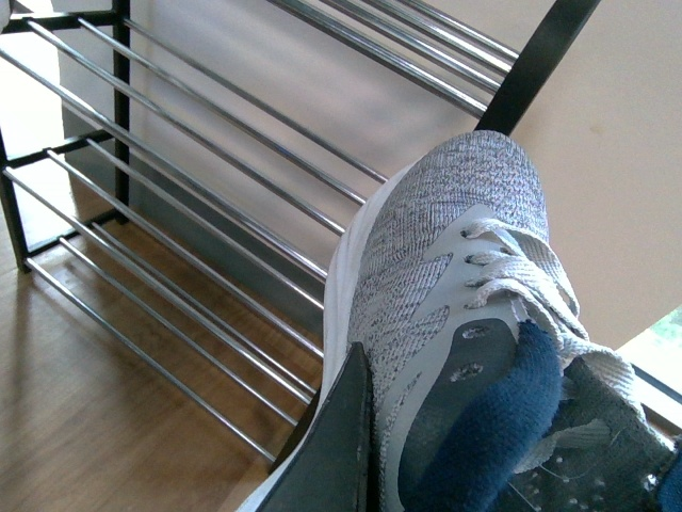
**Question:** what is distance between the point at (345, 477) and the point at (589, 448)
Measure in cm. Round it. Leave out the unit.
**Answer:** 7

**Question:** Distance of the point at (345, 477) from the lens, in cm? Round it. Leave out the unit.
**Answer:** 6

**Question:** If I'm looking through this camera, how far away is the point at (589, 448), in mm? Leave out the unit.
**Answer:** 99

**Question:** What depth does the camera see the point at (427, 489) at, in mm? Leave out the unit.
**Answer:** 61

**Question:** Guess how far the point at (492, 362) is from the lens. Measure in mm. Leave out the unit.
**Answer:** 73

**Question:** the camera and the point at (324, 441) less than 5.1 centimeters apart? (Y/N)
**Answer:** N.

